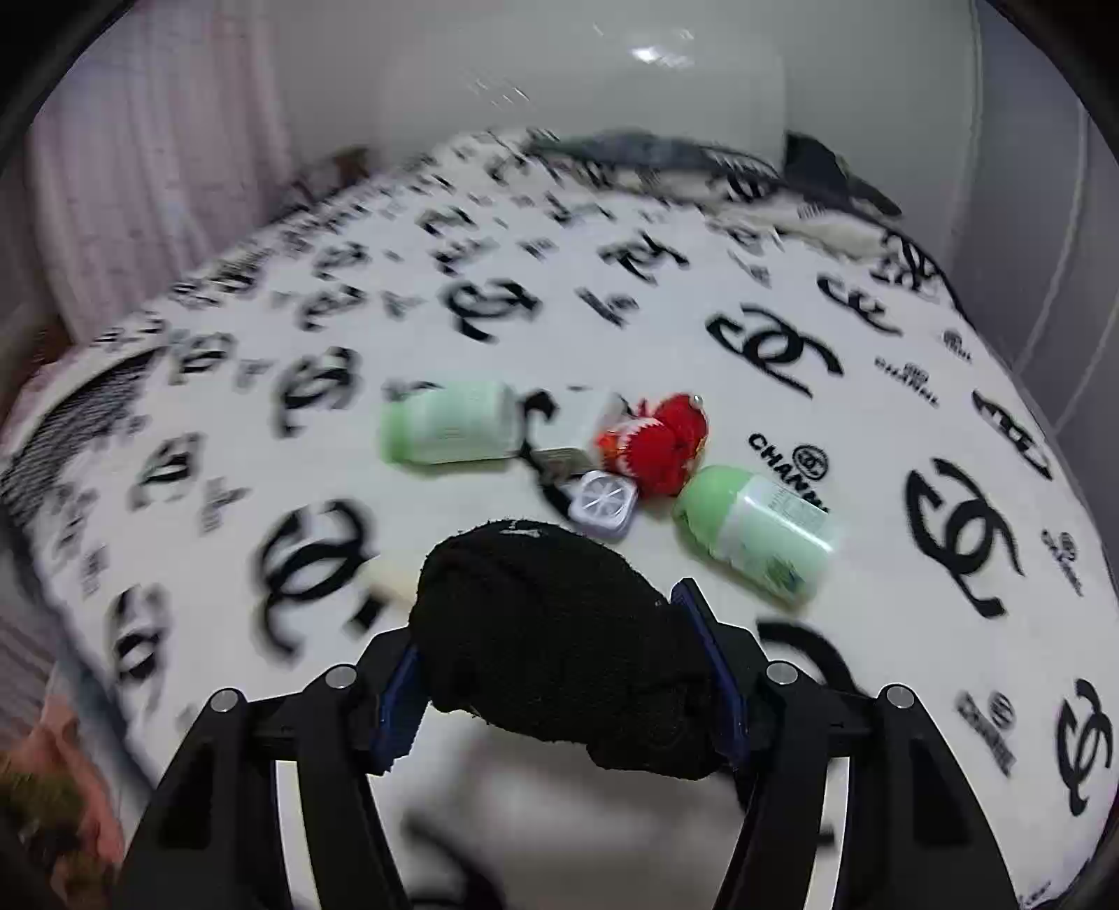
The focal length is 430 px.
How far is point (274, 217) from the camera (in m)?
1.516
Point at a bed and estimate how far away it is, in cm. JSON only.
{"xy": [699, 209], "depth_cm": 53.9}
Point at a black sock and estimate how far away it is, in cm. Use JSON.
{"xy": [559, 630], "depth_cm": 8.8}
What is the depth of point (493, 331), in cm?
35.2
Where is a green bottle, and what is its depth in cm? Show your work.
Location: (447, 423)
Edges: (449, 384), (455, 464)
Size in pixels = √((455 - 449)² + (464 - 384)²) = 80 px
Physical size ≈ 4.8 cm
Distance from the camera = focal length × physical size / size in pixels = 430 × 4.8 / 80 = 25.8 cm
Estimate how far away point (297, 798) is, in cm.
13.5
